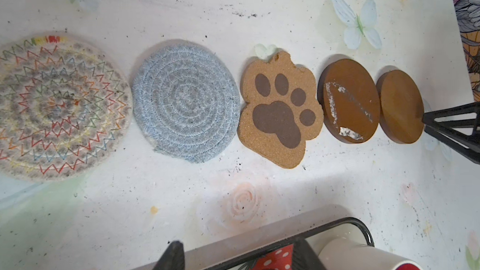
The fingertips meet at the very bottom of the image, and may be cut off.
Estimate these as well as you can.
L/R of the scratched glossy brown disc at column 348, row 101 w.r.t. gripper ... right
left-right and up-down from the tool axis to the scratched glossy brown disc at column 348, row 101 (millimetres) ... right: 149, then down: 45
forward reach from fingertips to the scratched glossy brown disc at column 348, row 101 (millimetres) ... 238
